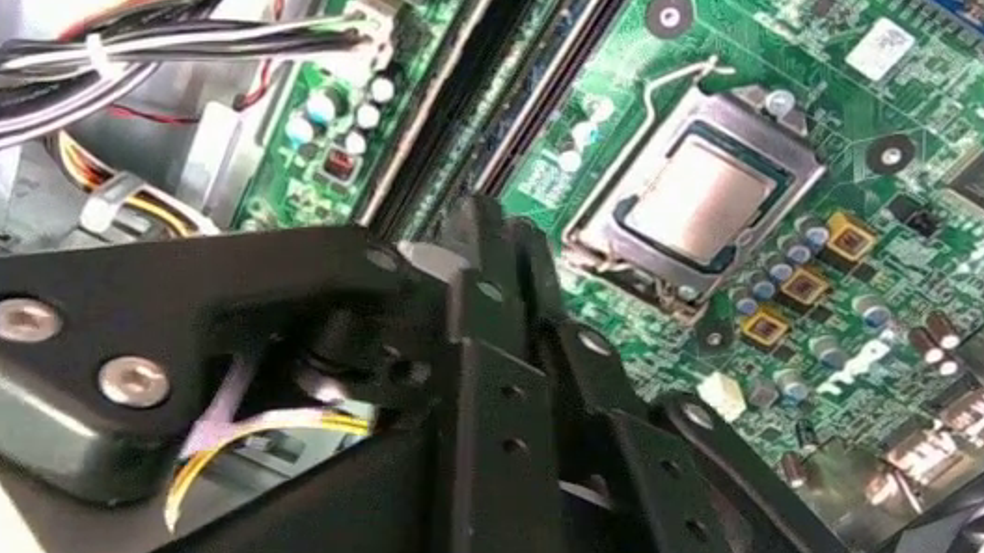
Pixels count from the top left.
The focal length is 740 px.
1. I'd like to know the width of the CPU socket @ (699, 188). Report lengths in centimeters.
around 6.7 cm
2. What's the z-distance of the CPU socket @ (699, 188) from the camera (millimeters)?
around 209 mm
